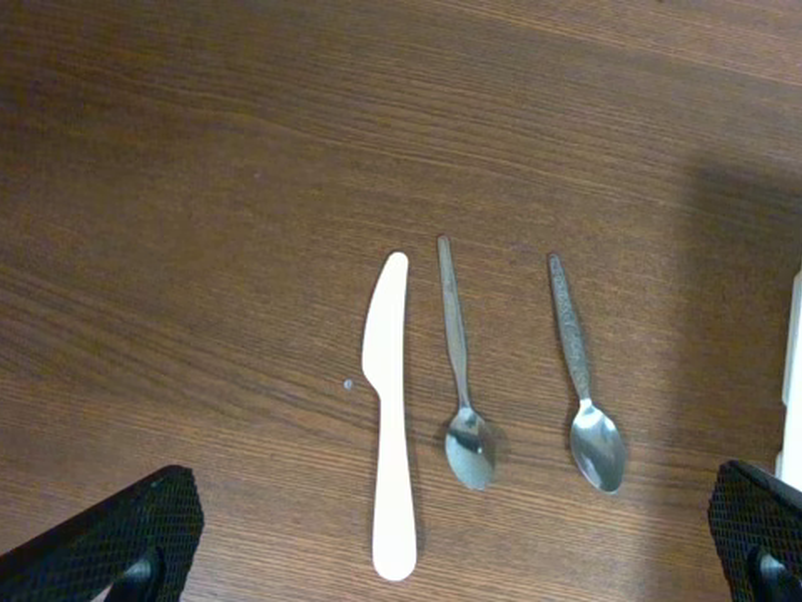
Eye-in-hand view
### Taking image rows numbered from the bottom, is the row of the white knife located at (381, 348) minus the row of the steel spoon located at (597, 443) negative or positive?
a) negative b) positive
b)

### Suppose this photo were printed on window glass so it reads correctly from indoors. Seen from indoors, is the steel spoon located at (597, 443) to the left or right of the white knife located at (381, 348)?
a) right b) left
a)

### Moving sideways, through which edge could the steel spoon located at (597, 443) leave the frame only after the longer trip: right or left?
a) left b) right
a)

